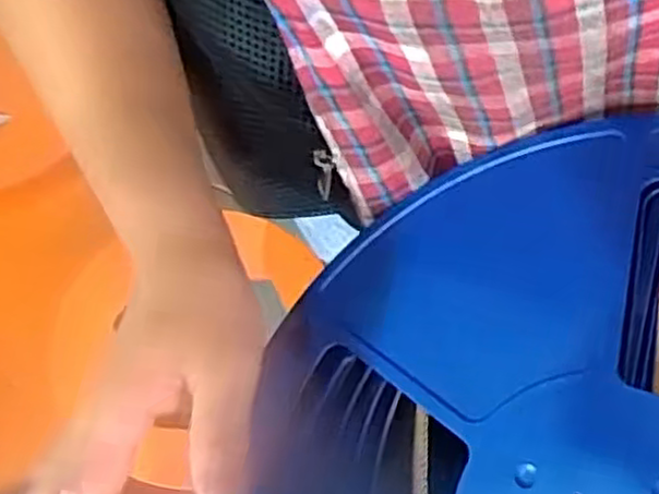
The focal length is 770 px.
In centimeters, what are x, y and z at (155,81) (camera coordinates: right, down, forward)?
(-7.7, -7.3, 37.8)

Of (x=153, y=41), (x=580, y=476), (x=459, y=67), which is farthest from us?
(x=153, y=41)

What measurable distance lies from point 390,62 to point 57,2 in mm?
163

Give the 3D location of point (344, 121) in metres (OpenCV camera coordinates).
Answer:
(0.008, -0.047, 0.308)

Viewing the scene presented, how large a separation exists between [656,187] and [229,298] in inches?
6.85

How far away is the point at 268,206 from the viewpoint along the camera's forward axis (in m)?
0.43

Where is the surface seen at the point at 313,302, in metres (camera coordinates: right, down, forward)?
(-0.005, 0.026, 0.345)

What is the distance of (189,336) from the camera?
29.6cm

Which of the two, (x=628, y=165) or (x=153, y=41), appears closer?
(x=628, y=165)

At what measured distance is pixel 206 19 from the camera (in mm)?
418

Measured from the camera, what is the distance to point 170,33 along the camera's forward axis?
399 millimetres

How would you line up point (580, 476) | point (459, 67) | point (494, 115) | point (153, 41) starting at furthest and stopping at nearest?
point (153, 41) > point (494, 115) > point (459, 67) > point (580, 476)

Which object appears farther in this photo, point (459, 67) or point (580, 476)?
point (459, 67)

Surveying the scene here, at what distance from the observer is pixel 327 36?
277mm

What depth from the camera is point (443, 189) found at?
342 millimetres

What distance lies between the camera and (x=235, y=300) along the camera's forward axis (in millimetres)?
311

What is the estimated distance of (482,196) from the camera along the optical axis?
334 mm

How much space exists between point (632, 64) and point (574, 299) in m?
0.09

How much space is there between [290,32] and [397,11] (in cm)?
4.3

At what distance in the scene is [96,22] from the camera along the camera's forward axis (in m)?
0.37

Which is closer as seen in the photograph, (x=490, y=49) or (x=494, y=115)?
(x=490, y=49)

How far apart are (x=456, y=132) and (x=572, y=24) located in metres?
0.08

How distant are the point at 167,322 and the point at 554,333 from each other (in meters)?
0.15
